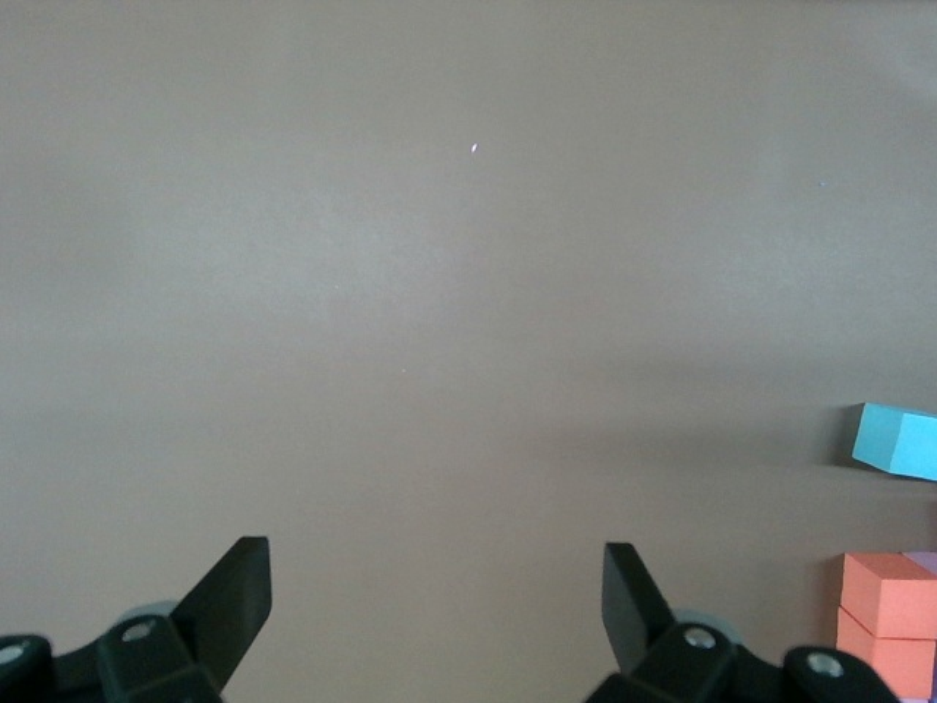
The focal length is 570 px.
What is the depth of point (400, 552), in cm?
64.2
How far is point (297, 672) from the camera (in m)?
0.662
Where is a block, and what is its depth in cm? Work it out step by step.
Position in the image: (896, 438)
Edge pixels: (893, 473), (904, 408)
Apparent span = √((904 - 893)² + (473 - 408)²) = 66 px
Actual span ≈ 6.3 cm
Depth = focal length · actual span / apparent span = 570 · 6.3 / 66 = 54.4 cm
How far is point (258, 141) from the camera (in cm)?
60.6
